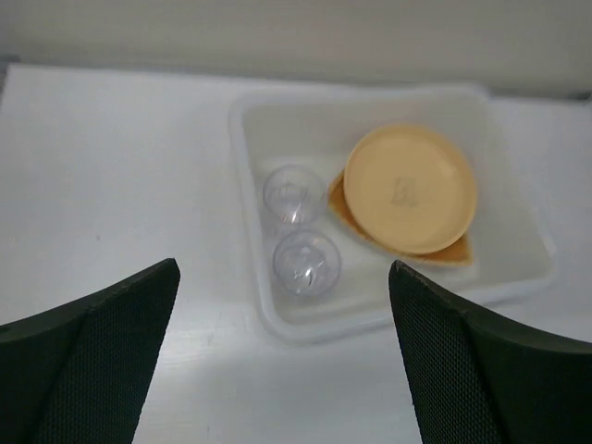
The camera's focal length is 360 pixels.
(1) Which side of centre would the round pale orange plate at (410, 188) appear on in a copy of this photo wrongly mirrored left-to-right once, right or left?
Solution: Left.
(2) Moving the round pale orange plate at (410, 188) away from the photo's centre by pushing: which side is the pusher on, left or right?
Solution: Left.
